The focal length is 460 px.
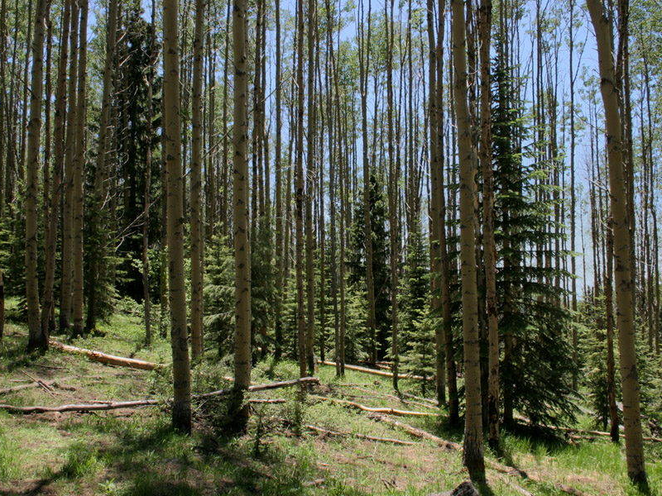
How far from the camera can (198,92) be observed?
8.15 meters

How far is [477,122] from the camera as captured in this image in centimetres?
1036

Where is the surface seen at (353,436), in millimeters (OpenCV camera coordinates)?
(371, 3044, 7351)

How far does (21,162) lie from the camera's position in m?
26.5

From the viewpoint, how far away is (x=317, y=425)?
7.49 metres

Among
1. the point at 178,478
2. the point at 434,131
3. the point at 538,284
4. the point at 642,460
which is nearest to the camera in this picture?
the point at 178,478

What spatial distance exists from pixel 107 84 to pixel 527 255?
1128 centimetres

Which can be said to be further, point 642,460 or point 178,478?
point 642,460

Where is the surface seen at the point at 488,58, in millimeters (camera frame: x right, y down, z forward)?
(2600, -3128, 7445)

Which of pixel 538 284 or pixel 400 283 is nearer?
pixel 538 284

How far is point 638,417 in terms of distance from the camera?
630 cm

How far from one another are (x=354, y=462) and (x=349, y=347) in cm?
1196

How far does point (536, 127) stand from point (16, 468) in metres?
9.77

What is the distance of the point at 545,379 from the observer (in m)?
8.88

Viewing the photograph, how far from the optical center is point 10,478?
4.12 m

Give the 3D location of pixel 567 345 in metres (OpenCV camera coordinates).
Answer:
(4.76, 1.96, 9.04)

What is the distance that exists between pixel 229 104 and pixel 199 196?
63.9ft

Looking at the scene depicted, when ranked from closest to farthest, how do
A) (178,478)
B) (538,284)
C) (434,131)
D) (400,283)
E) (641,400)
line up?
1. (178,478)
2. (538,284)
3. (434,131)
4. (641,400)
5. (400,283)

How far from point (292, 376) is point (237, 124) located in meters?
5.78

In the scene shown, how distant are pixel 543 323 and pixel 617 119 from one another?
4266 millimetres

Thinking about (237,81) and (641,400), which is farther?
(641,400)

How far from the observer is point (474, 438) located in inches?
236

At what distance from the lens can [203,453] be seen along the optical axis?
17.9 feet
